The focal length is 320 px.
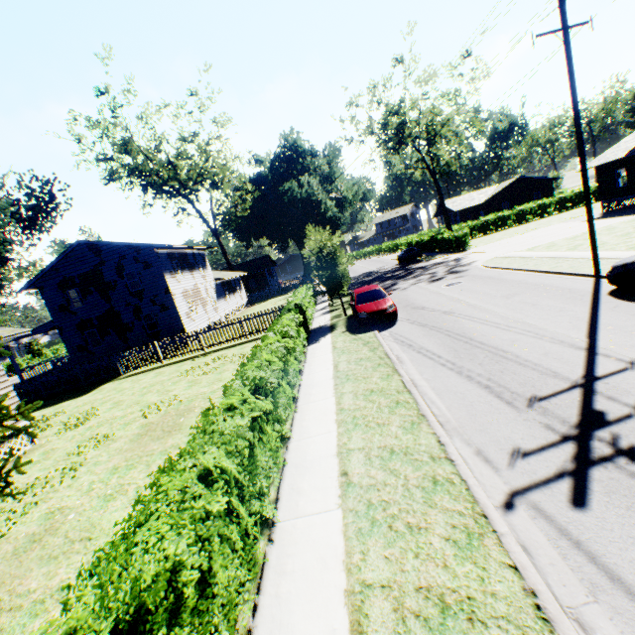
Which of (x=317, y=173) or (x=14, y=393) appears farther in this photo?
(x=317, y=173)

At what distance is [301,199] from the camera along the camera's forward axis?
55812 mm

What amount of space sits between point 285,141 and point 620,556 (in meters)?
68.5

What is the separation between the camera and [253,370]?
8.45 metres

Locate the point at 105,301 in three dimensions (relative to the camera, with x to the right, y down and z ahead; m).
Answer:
(-16.95, -1.31, 25.41)

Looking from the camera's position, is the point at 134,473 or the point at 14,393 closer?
the point at 134,473

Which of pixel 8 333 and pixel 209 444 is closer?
pixel 209 444

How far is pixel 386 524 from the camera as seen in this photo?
177 inches

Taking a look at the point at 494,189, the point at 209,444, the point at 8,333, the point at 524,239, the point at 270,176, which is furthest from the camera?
the point at 270,176

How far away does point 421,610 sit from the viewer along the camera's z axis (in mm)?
3363

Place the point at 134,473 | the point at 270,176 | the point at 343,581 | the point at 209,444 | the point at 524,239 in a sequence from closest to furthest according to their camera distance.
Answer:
the point at 343,581, the point at 209,444, the point at 134,473, the point at 524,239, the point at 270,176

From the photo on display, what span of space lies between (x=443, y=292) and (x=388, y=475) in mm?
14494

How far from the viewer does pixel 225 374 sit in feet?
48.5

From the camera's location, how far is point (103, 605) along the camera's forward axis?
8.27ft

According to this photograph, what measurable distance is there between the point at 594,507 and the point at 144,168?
1843 inches

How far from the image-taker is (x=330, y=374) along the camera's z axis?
10.6m

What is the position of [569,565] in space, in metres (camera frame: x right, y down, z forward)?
(2.75, 2.71, 3.47)

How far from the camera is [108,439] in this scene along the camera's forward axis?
1120 cm

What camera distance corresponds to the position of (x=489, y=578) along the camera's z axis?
3.46 meters

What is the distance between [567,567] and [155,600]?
4154 mm

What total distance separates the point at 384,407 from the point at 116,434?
9875mm

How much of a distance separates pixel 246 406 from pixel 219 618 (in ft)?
9.16

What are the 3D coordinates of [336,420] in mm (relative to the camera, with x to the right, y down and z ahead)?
(466, 2475, 7652)
